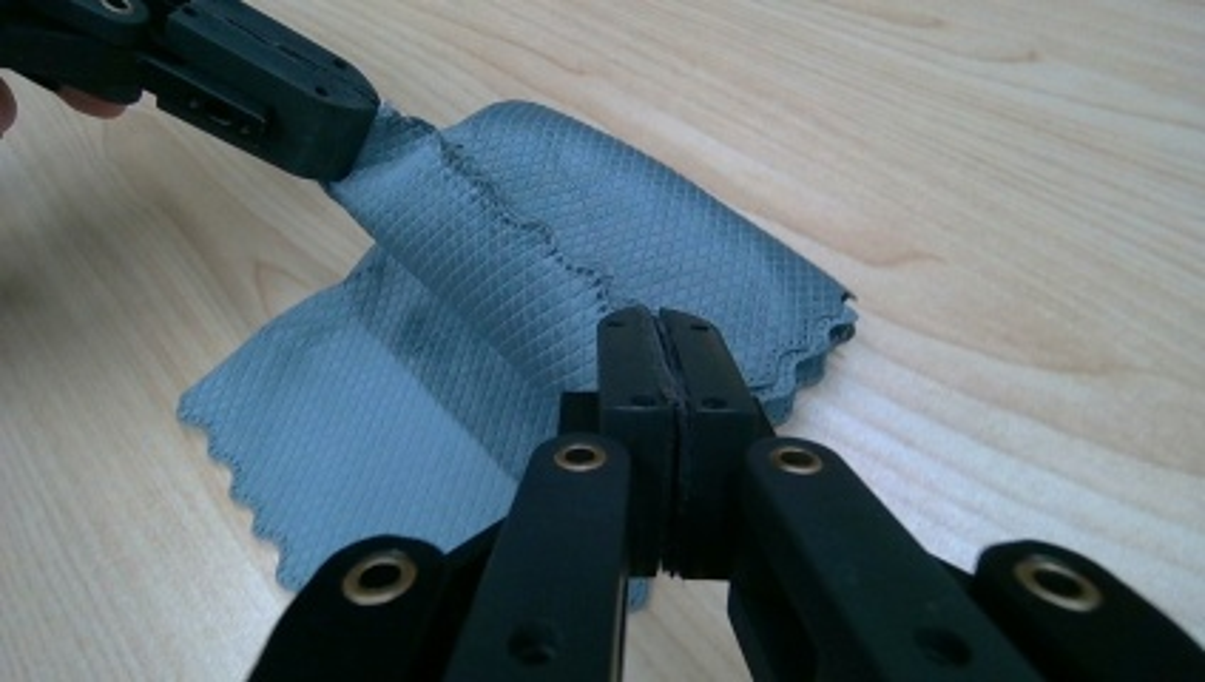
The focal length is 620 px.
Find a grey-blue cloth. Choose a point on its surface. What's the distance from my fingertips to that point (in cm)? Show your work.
Where the fingertips would meet: at (650, 376), depth: about 11.2 cm
Grey-blue cloth: at (373, 413), depth: about 15.8 cm
Forward = object depth - fingertip depth = 15.8 - 11.2 = 4.6 cm
Right of the fingertips: about -6.7 cm
Down from the fingertips: about 1.2 cm
Distance = sqrt(forward^2 + right^2 + down^2) = sqrt(4.6^2 + (-6.7)^2 + 1.2^2) = 8.2 cm
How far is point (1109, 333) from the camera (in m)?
0.15
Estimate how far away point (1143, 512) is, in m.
0.13
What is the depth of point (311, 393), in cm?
16.6
